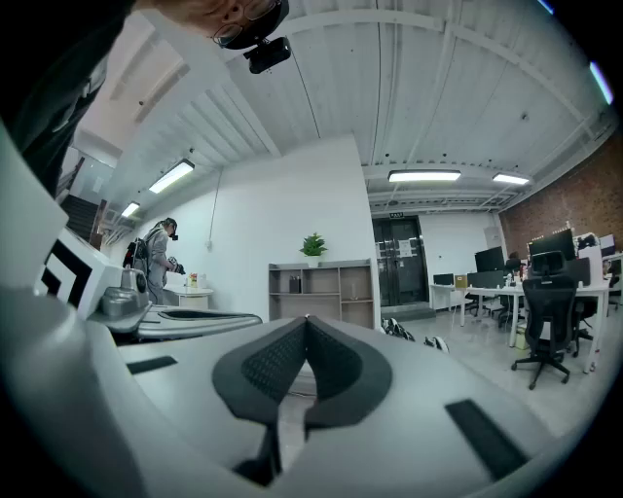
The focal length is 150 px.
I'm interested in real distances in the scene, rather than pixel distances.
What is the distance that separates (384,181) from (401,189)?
501 mm

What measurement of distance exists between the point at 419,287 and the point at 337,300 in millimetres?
3305

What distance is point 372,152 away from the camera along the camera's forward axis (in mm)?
1839

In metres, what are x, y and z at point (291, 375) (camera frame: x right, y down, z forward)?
(-0.013, 0.087, 0.079)

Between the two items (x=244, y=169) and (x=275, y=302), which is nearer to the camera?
(x=275, y=302)

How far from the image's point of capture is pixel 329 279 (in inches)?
49.20

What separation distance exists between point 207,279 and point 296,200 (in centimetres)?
144.5

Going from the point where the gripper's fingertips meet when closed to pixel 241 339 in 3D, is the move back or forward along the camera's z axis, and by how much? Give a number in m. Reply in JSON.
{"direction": "back", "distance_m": 0.042}

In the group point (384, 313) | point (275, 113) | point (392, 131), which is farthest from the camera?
point (384, 313)

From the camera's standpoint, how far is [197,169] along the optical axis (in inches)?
74.88

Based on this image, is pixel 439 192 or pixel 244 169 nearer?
pixel 244 169

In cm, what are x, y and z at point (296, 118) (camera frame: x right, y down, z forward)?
(-16.4, -144.6, 135.2)

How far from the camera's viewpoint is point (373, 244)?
121.7 centimetres

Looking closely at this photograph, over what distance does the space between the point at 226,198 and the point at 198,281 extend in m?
1.130

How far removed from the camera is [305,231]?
138.6 centimetres

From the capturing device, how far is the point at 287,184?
1550 millimetres

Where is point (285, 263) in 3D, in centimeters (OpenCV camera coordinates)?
(-23.9, 16.5, 137.1)

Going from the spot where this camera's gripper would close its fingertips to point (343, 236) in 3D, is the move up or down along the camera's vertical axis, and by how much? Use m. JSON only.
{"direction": "up", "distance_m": 0.132}

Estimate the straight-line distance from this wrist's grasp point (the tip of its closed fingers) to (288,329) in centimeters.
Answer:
1.8

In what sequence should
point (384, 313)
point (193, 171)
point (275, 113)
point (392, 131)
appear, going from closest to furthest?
point (275, 113) < point (392, 131) < point (193, 171) < point (384, 313)

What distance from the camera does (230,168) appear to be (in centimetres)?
189.1

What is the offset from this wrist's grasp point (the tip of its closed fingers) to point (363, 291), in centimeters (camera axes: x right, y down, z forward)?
(44.9, 33.1, 106.1)

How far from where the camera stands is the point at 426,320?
260.2 cm

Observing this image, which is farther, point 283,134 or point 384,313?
point 384,313

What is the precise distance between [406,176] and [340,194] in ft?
3.697

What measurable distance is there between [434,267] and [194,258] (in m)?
4.999

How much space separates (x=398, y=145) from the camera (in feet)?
5.404
